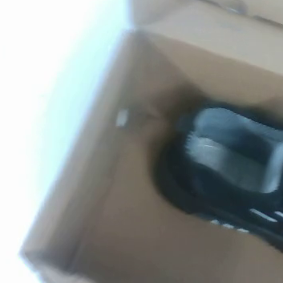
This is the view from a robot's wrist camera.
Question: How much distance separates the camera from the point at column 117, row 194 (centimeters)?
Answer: 45.7 cm

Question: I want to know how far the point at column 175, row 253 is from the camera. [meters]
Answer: 0.434 m

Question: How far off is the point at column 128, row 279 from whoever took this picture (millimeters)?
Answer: 421 mm

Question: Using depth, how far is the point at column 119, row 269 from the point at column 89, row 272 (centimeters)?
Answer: 2.6 cm

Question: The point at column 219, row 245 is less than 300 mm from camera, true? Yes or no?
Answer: No

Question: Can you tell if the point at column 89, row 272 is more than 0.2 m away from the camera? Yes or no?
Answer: Yes

